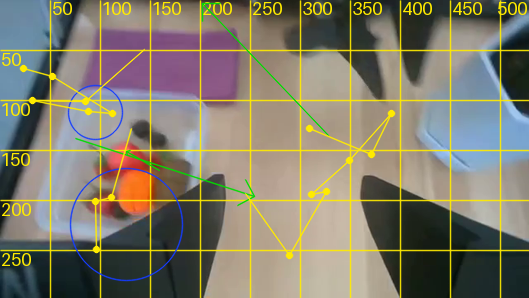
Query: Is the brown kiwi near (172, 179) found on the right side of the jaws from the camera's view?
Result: no
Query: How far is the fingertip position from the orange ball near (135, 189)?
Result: 0.259 m
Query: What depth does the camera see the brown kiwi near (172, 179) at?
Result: 0.321 m
